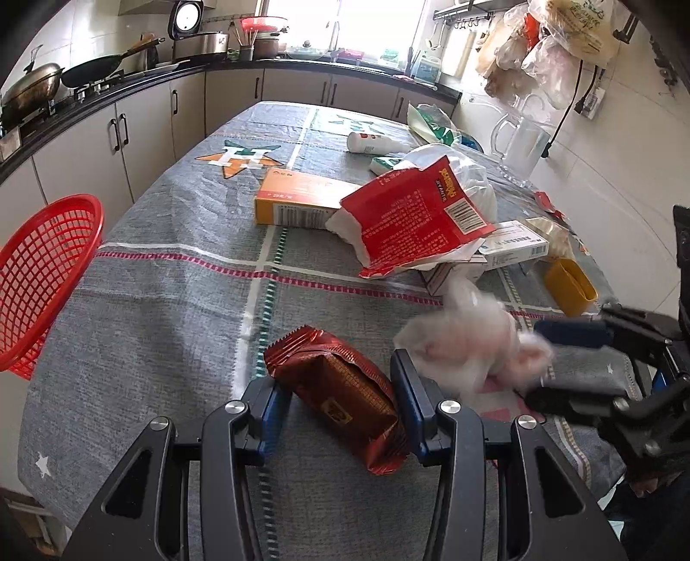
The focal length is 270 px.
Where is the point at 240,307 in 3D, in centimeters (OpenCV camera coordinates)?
(-5.7, 1.1, 13.9)

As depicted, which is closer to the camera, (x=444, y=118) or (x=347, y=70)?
(x=444, y=118)

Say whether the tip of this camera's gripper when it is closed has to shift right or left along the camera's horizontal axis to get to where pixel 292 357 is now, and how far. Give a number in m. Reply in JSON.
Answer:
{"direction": "left", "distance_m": 0.018}

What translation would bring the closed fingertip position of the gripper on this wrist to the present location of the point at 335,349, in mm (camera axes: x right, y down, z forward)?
(-3, -11, -31)

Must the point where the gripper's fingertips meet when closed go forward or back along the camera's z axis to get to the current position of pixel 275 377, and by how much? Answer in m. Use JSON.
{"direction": "back", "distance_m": 0.037}

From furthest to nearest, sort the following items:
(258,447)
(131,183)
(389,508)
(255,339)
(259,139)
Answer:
(131,183) > (259,139) > (255,339) > (389,508) > (258,447)

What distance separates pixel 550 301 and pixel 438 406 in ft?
0.771

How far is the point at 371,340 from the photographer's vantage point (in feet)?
0.481

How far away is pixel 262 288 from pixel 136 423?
0.106 meters

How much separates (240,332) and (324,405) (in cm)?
6.1

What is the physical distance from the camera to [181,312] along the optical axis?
0.125 m

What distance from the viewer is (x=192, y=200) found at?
0.620ft

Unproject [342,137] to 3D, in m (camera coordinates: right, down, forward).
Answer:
(-0.001, -0.232, 0.365)

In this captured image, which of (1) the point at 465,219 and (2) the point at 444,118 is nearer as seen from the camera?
(1) the point at 465,219

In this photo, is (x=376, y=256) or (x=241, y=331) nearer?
(x=241, y=331)

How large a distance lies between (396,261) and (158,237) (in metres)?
0.167

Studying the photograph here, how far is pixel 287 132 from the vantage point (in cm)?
34.1

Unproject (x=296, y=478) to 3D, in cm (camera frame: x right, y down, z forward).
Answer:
(-1.9, 7.9, 8.8)

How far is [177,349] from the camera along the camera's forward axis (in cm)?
11.2

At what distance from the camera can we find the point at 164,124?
83.0 cm

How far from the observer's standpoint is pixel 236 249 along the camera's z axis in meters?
0.169

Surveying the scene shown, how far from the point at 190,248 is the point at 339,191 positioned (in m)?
0.118

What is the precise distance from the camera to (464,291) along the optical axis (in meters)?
0.129

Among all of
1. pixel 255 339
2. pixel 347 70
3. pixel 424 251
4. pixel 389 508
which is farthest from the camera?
pixel 347 70

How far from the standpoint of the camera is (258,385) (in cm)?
9.1

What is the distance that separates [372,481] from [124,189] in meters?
1.154

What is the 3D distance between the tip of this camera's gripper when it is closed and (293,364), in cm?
4.2
